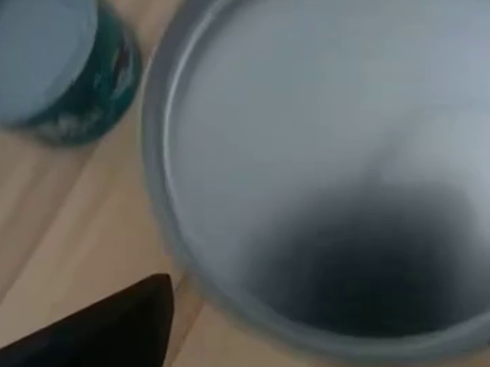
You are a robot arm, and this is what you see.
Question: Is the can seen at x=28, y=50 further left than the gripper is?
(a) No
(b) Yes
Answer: b

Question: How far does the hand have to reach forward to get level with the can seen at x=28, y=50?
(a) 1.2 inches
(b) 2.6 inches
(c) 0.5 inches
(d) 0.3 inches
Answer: b

